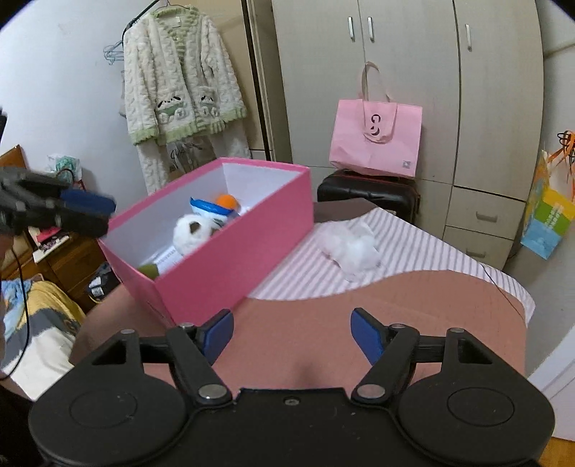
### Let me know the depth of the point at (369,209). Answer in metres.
The depth is 0.517 metres.

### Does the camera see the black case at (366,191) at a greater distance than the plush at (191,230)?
yes

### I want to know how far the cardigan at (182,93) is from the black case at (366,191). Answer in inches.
That's roughly 33.3 inches.

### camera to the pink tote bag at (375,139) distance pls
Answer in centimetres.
I'd estimate 82.7 centimetres.

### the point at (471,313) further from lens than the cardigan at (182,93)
no

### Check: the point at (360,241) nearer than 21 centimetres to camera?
no

